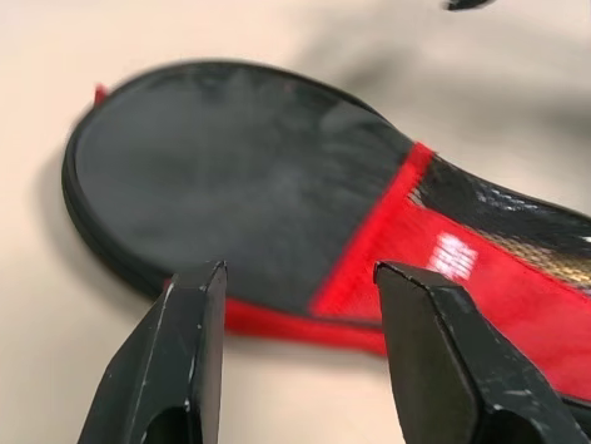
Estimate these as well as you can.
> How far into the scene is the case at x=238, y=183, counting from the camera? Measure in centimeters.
23.9 centimeters.
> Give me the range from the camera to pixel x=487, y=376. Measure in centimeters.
6.7 centimeters.
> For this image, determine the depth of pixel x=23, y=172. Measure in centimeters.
24.1 centimeters.
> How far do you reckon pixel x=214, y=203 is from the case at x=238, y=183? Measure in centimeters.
1.9 centimeters.
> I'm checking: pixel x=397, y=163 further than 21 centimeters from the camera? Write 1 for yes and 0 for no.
1
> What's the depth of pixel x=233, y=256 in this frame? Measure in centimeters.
20.5 centimeters.
